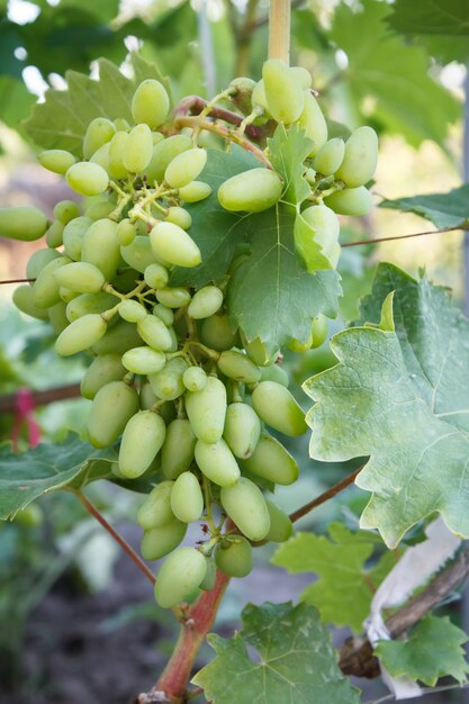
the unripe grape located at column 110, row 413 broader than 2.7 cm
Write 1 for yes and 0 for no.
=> 0
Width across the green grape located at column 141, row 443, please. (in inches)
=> 0.5 in
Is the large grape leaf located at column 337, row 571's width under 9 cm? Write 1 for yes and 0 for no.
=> 1
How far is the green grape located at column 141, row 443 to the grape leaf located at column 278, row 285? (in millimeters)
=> 74 mm
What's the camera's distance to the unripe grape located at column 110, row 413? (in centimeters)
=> 48.4 cm
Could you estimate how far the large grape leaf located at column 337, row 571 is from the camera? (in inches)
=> 25.9 in
